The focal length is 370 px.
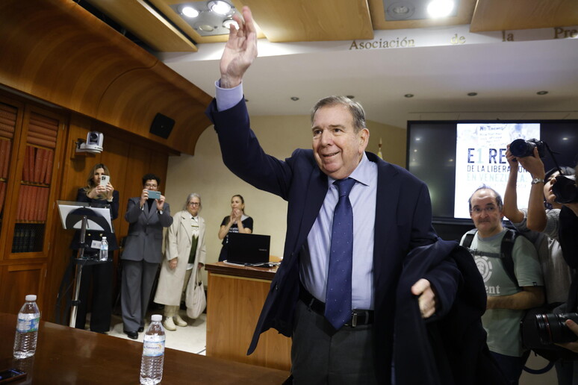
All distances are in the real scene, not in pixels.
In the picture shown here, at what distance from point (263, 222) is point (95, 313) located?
8.50 ft

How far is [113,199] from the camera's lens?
4020 millimetres

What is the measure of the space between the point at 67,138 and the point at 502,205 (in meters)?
4.21

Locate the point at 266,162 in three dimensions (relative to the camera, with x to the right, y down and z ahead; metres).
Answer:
(-0.07, -0.10, 1.21)

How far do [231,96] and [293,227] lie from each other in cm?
45

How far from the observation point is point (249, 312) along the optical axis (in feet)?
8.90

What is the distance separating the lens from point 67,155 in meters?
4.05

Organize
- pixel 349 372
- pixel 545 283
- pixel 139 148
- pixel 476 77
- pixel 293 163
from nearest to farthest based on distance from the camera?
pixel 349 372, pixel 293 163, pixel 545 283, pixel 476 77, pixel 139 148

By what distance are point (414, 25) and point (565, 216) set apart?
7.41 ft

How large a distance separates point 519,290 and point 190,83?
4035 mm

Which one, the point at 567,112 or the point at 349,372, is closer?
the point at 349,372

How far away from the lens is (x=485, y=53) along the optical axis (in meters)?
3.35

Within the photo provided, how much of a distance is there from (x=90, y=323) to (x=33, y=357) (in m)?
2.95

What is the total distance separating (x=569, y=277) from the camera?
6.37 ft

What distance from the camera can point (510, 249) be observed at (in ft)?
6.80

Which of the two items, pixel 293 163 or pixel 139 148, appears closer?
pixel 293 163

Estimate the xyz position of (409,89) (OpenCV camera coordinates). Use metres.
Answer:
(1.39, -1.19, 4.24)

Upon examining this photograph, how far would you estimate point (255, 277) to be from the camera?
2717 millimetres

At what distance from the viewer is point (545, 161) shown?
13.5ft

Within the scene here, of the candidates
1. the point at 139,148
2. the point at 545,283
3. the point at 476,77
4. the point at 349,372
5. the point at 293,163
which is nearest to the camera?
the point at 349,372

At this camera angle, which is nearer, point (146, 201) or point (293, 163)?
point (293, 163)

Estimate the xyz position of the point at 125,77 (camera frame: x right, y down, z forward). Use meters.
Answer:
(-1.84, -1.29, 4.14)

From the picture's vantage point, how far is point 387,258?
1.11 m
